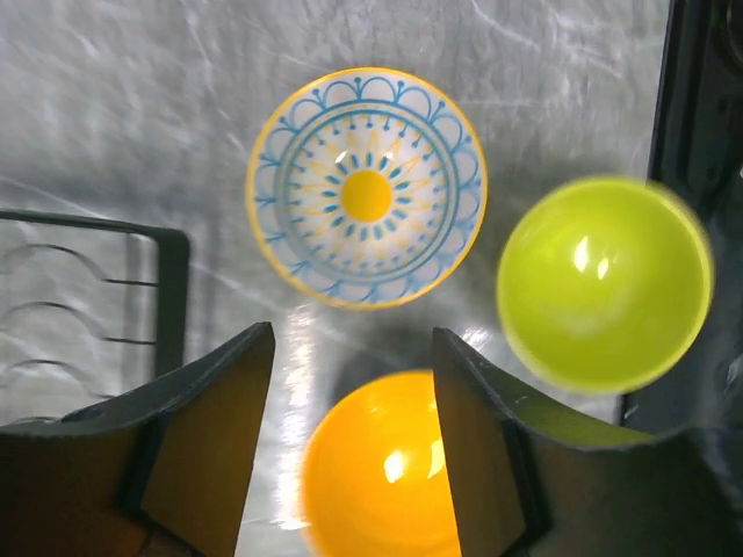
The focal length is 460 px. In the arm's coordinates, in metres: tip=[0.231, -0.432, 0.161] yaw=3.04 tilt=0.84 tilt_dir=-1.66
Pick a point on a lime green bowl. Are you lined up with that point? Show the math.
Lime green bowl: at (605, 281)
Where the gripper would land if lowered straight down: (361, 308)
Offset right in the picture ≈ 0.143 m
Offset up in the picture ≈ 0.014 m
Picture right, in the arm's axes = (cos(yaw), sin(yaw)) = (cos(3.04), sin(3.04)) = (-0.995, 0.101)
Picture up, in the arm's axes = (-sin(yaw), cos(yaw)) = (-0.101, -0.995)
Move = offset right × picture right + offset up × picture up = 0.143 × (-0.995, 0.101) + 0.014 × (-0.101, -0.995) = (-0.144, 0.001) m
New position = tip + move = (0.231, -0.432) + (-0.144, 0.001) = (0.087, -0.431) m
Distance to move = √((-0.144)² + 0.001²) = 0.144 m
Lined up (within 0.02 m)? 0.144 ≥ 0.02, so no
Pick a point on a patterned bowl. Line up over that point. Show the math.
Patterned bowl: at (367, 174)
Where the gripper would land if lowered straight down: (361, 308)
Offset right in the picture ≈ 0.001 m
Offset up in the picture ≈ 0.077 m
Picture right, in the arm's axes = (cos(yaw), sin(yaw)) = (cos(3.04), sin(3.04)) = (-0.995, 0.101)
Picture up, in the arm's axes = (-sin(yaw), cos(yaw)) = (-0.101, -0.995)
Move = offset right × picture right + offset up × picture up = 0.001 × (-0.995, 0.101) + 0.077 × (-0.101, -0.995) = (-0.009, -0.077) m
New position = tip + move = (0.231, -0.432) + (-0.009, -0.077) = (0.222, -0.509) m
Distance to move = √((-0.009)² + (-0.077)²) = 0.078 m
Lined up already (within 0.02 m)? 0.078 ≥ 0.02, so no
